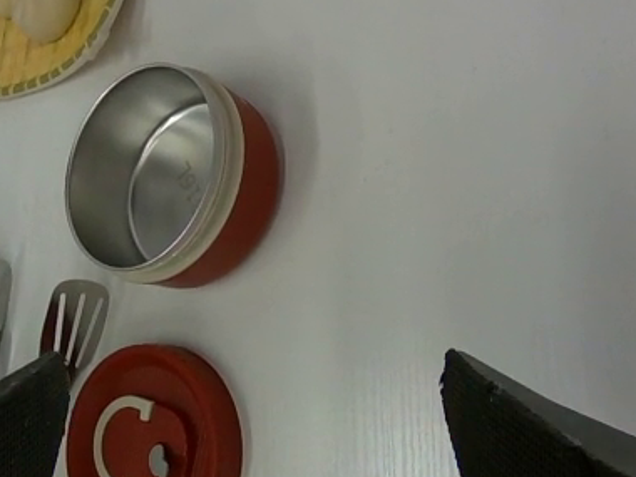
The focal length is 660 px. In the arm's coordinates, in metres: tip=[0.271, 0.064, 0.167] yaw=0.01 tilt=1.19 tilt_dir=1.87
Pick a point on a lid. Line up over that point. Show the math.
Lid: pixel (153, 446)
Going straight down, the gripper lands at: (470, 395)
Offset right in the image ≈ -0.167 m
Offset up in the image ≈ -0.021 m
Image right, in the arm's axes = (cos(yaw), sin(yaw)) = (cos(0.01), sin(0.01)) = (1.000, 0.010)
Image up, in the arm's axes = (-sin(yaw), cos(yaw)) = (-0.010, 1.000)
Move = offset right × image right + offset up × image up = -0.167 × (1.000, 0.010) + (-0.021) × (-0.010, 1.000) = (-0.167, -0.023) m
Target = tip + move = (0.271, 0.064) + (-0.167, -0.023) = (0.104, 0.041) m
Length of the move = √((-0.167)² + (-0.023)²) = 0.169 m
Already lined up (within 0.02 m)? 0.169 ≥ 0.02, so no
